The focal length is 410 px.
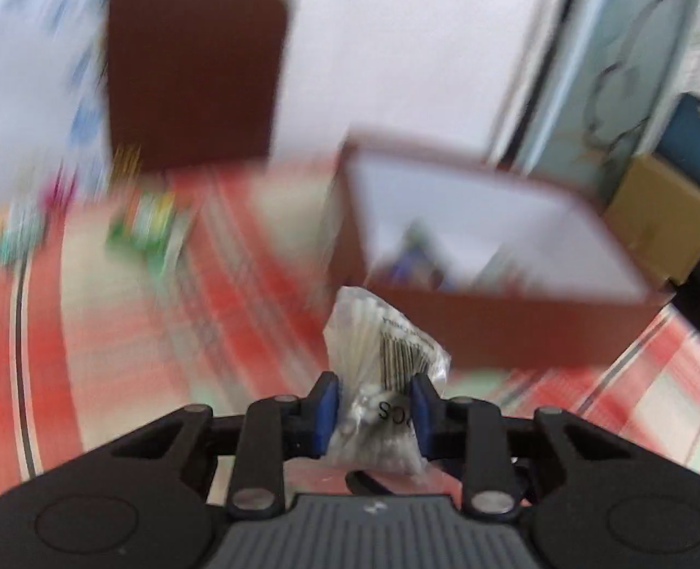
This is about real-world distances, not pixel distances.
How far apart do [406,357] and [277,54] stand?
0.389 m

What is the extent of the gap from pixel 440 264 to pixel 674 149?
52.48 inches

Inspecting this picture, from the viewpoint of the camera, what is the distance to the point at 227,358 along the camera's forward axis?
260mm

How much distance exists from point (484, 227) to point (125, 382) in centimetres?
35.2

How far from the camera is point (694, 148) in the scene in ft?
3.138

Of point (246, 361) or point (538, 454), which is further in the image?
point (246, 361)

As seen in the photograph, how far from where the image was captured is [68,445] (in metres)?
0.181

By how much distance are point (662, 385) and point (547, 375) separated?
0.150 m

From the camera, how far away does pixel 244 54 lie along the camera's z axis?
36.8cm

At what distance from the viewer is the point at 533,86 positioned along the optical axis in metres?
0.654

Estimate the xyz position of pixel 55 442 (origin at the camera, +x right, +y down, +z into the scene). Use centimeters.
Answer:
(-17.6, 9.2, 17.8)

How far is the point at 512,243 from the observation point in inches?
16.40

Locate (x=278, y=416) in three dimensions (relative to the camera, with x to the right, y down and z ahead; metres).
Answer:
(-0.017, 0.031, 0.092)

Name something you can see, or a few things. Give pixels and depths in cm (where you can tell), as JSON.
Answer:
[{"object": "brown box lid", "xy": [194, 73], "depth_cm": 35.2}, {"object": "brown open box", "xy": [492, 285]}, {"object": "green packet", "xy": [144, 225], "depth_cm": 30.8}, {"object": "cardboard box", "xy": [661, 214], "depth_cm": 93.7}]

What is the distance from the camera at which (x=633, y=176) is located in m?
0.997

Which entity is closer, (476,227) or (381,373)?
(381,373)

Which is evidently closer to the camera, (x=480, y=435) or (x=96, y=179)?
(x=480, y=435)

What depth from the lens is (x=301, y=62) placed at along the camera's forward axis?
0.429m
